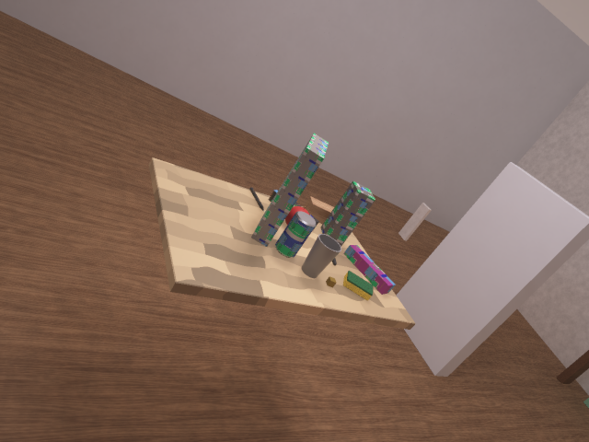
Operator: Estimate the distance between the camera and the box at (291, 190). [cm] Answer in JSON.
Robot: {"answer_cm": 113.4}
Operator: What's the camera depth reading for the spot at pixel (310, 273) (cm)? Answer in JSON.
Robot: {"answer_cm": 119.5}
Operator: Say which is nearer to the lens: the spot at pixel (496, 235) or the can at (295, 234). Answer in JSON.
Robot: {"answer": "can at (295, 234)"}
Operator: What depth would a depth sensor at the camera report for the cup at (320, 255) (cm)? Answer in JSON.
Robot: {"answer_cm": 116.2}
